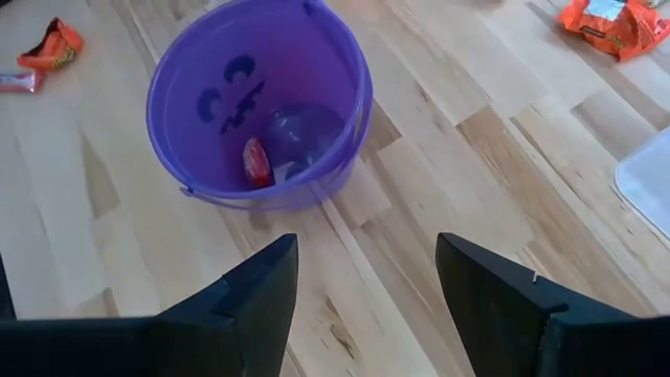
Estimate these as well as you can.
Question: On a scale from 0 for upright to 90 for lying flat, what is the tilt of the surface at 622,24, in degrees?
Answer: 52°.

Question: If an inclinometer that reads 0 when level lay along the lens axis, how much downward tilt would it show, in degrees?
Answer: 72°.

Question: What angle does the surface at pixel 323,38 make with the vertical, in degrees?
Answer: 11°.

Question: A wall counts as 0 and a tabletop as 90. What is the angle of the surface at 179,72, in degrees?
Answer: 12°.

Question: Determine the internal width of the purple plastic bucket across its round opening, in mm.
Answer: 138 mm.

